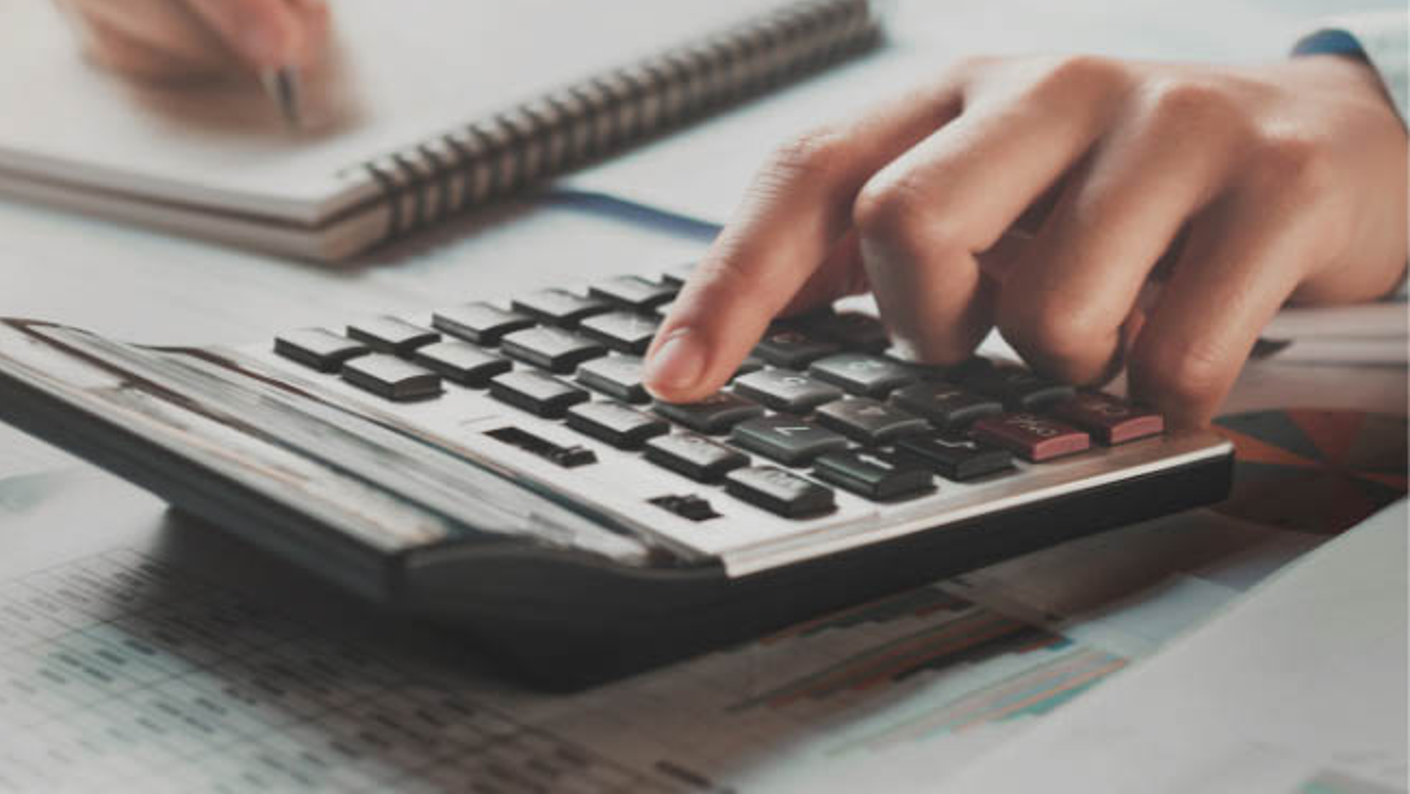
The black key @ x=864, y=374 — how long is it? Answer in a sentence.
The longest side of the black key @ x=864, y=374 is approximately 1.6 centimetres.
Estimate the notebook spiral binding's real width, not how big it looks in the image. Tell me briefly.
Width-wise, the notebook spiral binding comes in at 1.5 centimetres.
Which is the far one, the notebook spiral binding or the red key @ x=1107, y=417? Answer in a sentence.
Between the notebook spiral binding and the red key @ x=1107, y=417, the greater distance from the camera belongs to the notebook spiral binding.
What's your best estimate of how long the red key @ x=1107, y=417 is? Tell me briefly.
Along its longest axis, the red key @ x=1107, y=417 measures 1.7 centimetres.
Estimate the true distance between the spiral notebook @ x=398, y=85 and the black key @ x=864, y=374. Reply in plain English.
Straight-line distance, the spiral notebook @ x=398, y=85 to the black key @ x=864, y=374: 19.1 centimetres.
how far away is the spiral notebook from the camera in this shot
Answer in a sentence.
The estimated depth of the spiral notebook from the camera is 61.8 centimetres.
